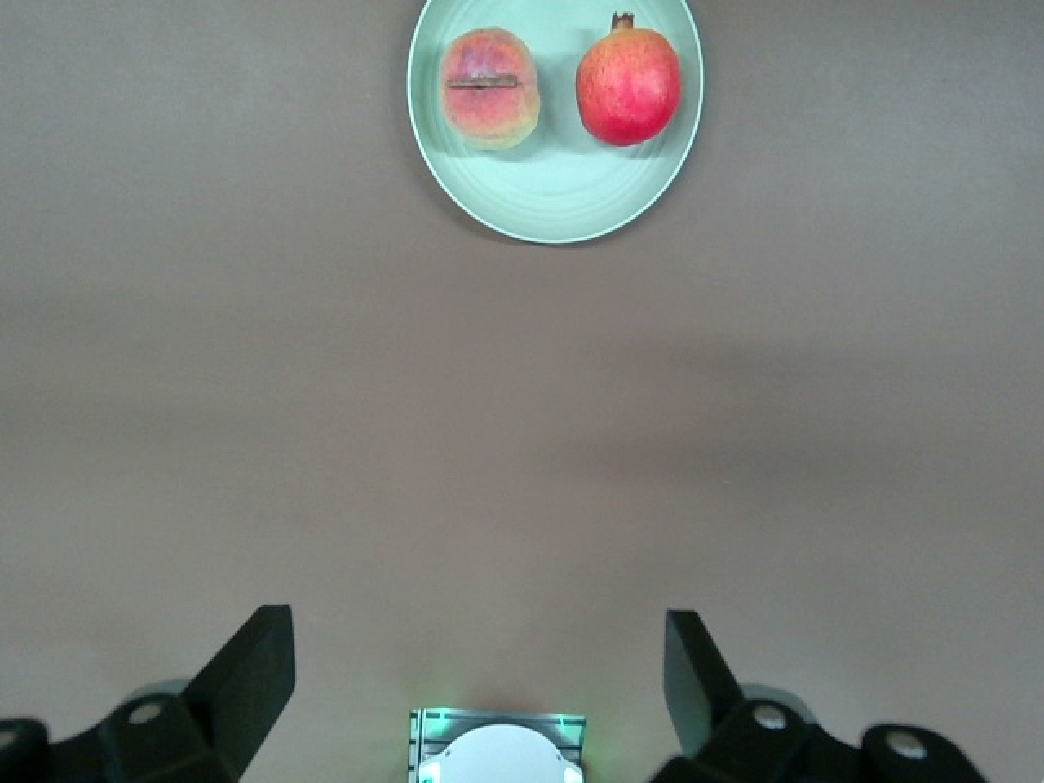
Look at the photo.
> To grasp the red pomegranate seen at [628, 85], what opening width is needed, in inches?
Approximately 3.0 in
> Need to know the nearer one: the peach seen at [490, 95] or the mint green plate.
The peach
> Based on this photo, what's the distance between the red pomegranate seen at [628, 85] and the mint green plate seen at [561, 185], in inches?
Approximately 4.0 in
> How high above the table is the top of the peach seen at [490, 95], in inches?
Approximately 2.5 in
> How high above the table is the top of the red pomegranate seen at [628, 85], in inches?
Approximately 2.7 in
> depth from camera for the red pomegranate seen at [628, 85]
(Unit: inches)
Approximately 17.3 in
